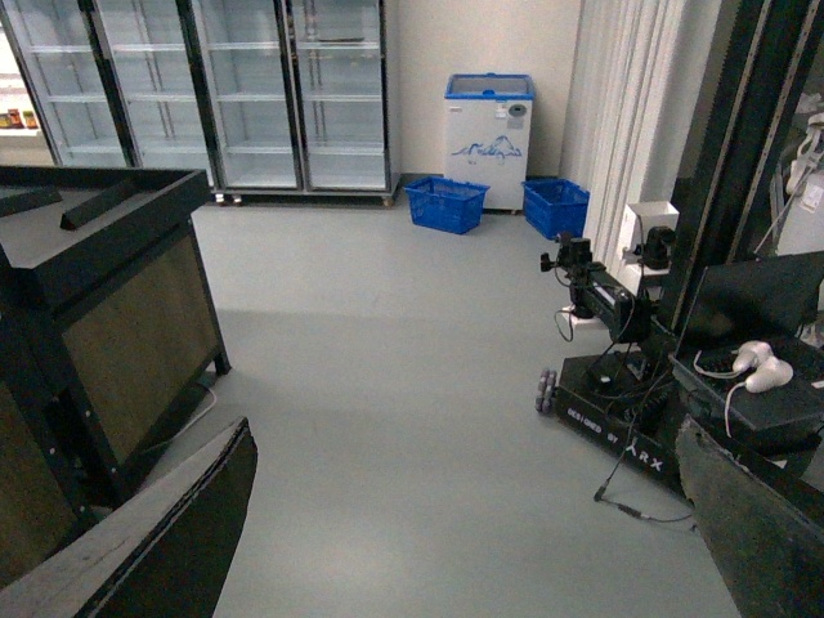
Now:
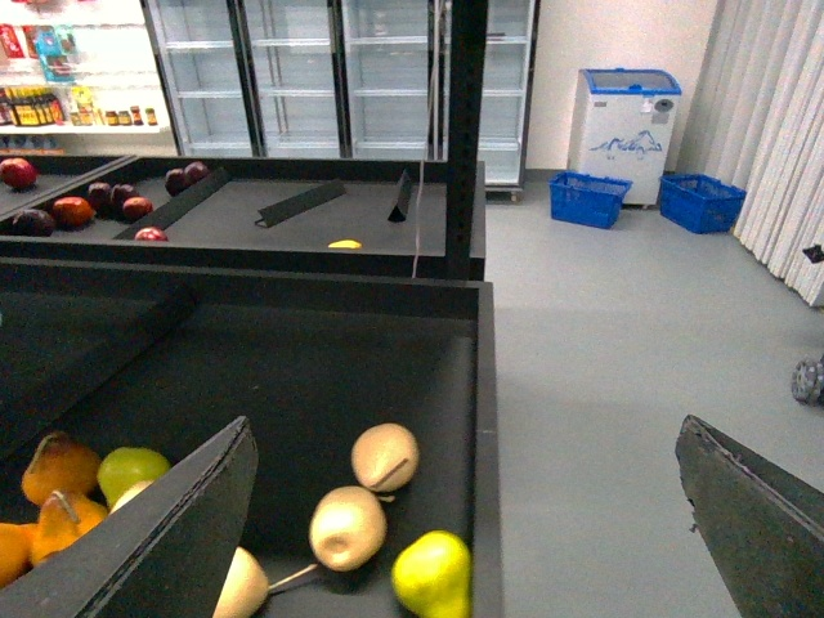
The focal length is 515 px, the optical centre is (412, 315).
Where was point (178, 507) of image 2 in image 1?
on the gripper
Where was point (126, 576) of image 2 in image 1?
on the gripper
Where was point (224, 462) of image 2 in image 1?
on the gripper
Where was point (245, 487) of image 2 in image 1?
on the gripper
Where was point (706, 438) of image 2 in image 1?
on the gripper
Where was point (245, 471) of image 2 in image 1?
on the gripper
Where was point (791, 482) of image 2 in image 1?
on the gripper
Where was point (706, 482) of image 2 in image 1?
on the gripper
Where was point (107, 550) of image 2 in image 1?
on the gripper
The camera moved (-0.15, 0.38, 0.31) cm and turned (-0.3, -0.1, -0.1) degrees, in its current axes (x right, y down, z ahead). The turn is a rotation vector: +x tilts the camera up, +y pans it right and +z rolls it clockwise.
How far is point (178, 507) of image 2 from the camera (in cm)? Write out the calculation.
Same point in image 1: it moves with the camera, so can't triangulate
Estimated depth ≈ 7.5 cm
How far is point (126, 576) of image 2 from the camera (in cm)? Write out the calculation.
Same point in image 1: it moves with the camera, so can't triangulate
Estimated depth ≈ 6.4 cm
